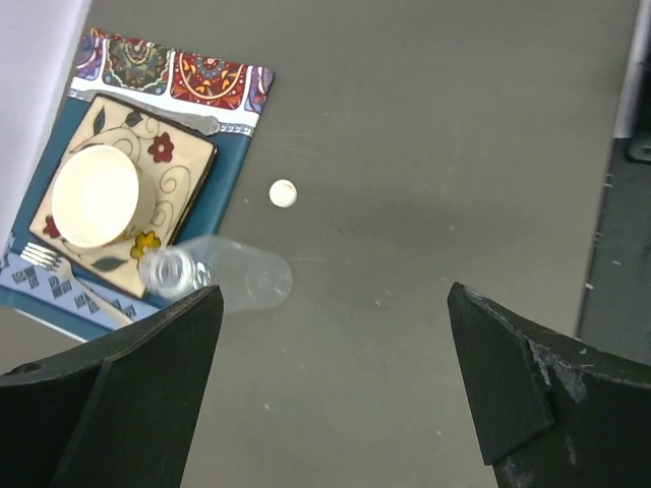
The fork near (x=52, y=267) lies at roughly 21 in from the camera.
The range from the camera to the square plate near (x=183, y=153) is 19 in.
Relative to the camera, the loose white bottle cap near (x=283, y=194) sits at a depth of 18 in.
